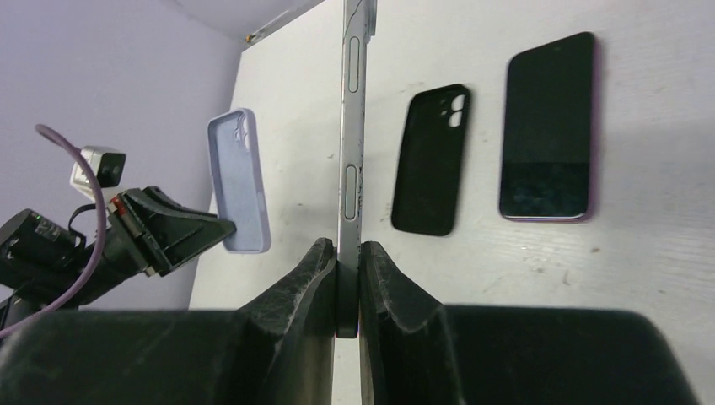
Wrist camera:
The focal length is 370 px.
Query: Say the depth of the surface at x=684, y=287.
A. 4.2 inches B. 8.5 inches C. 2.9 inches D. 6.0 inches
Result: B
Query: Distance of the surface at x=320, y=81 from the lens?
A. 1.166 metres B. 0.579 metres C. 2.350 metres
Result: B
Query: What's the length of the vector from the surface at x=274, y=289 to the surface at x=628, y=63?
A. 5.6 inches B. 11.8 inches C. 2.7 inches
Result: B
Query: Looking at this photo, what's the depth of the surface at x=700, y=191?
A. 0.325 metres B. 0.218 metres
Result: B
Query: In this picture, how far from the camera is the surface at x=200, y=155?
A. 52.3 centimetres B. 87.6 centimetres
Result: B
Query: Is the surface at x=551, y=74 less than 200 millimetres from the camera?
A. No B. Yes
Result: A
